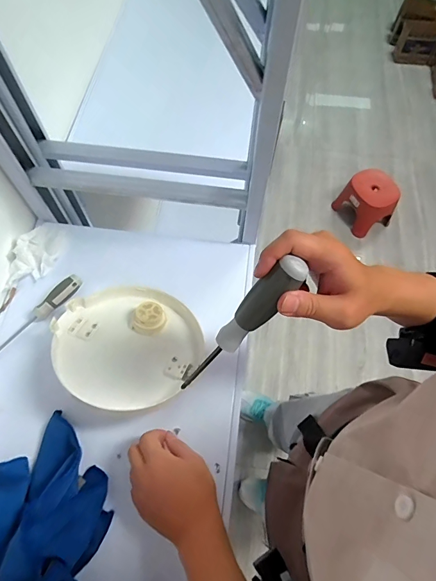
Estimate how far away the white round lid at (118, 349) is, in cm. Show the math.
Edge pixels: (50, 349), (205, 349)
Real size ≈ 22.3 cm
Apparent size = 205 − 50 = 155 px
Focal length ≈ 370 px
Distance from the camera = focal length × real size ÷ apparent size = 370 × 22.3 ÷ 155 = 53.2 cm
